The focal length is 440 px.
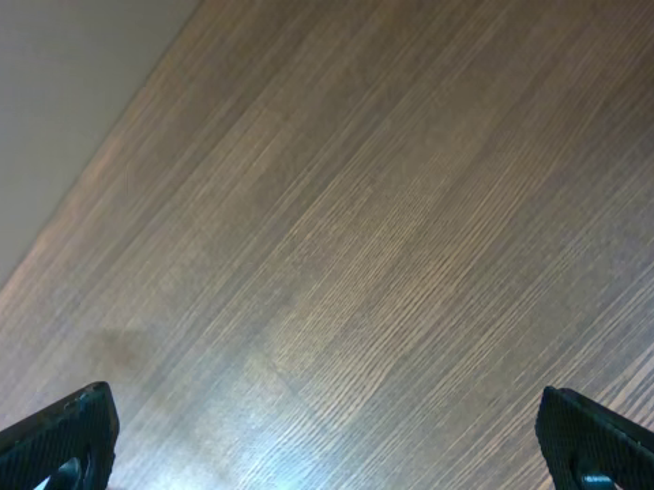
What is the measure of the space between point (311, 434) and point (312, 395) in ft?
0.098

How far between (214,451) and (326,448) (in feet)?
0.331

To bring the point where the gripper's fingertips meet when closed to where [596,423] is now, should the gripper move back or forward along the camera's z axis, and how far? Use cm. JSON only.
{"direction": "back", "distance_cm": 2.0}

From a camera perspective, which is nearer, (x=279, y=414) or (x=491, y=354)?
(x=491, y=354)

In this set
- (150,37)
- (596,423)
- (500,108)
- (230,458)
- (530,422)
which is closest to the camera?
(596,423)

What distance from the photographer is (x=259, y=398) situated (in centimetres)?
36.7

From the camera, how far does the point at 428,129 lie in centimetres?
35.6

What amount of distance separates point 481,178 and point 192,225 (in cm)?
26.2

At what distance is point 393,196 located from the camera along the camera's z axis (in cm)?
35.7

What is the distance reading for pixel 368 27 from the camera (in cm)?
39.3

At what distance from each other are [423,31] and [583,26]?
123 millimetres

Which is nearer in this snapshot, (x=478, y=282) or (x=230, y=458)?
(x=478, y=282)

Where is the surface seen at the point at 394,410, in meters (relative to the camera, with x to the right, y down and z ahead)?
(0.050, 0.123, 0.328)

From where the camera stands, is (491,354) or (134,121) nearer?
(491,354)

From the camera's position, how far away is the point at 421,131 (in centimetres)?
35.9

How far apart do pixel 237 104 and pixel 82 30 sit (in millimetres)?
153

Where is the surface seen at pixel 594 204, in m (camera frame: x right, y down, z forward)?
(0.188, -0.028, 0.304)

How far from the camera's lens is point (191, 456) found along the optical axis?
0.380 meters

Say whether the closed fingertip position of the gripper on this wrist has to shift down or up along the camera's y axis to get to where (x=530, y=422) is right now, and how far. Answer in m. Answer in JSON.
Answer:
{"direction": "down", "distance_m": 0.086}

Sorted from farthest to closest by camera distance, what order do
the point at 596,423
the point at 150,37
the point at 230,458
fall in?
the point at 150,37
the point at 230,458
the point at 596,423

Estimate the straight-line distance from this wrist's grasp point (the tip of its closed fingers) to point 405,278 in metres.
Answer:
0.254

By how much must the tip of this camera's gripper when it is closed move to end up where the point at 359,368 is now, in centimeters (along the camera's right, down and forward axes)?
(2.3, 6.1, 24.7)

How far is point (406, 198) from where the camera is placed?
1.158ft

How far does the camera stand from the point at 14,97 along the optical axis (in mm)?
404

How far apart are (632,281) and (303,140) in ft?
0.905

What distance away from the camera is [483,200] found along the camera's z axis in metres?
0.332

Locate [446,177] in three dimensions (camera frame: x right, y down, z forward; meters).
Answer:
(0.094, -0.053, 0.345)
